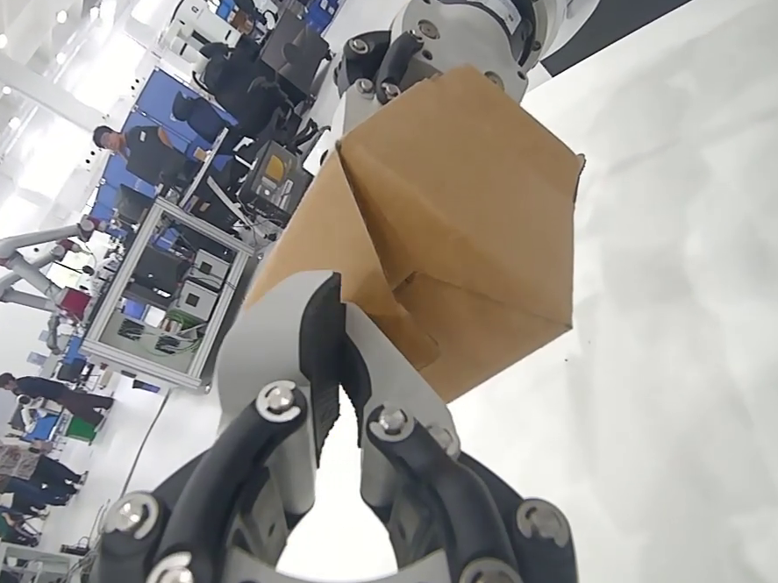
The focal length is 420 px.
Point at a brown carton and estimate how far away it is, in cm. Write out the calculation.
Position in the image: (440, 214)
Edge pixels: (326, 163), (571, 312)
Span in the image = sqrt((571 - 326)^2 + (312 - 163)^2) = 287 px
Real span ≈ 8.4 cm
Distance from the camera = focal length * real span / span in the image = 420 * 8.4 / 287 = 12.3 cm
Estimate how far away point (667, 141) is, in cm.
32.5
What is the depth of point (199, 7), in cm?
393.0
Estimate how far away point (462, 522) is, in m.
0.066
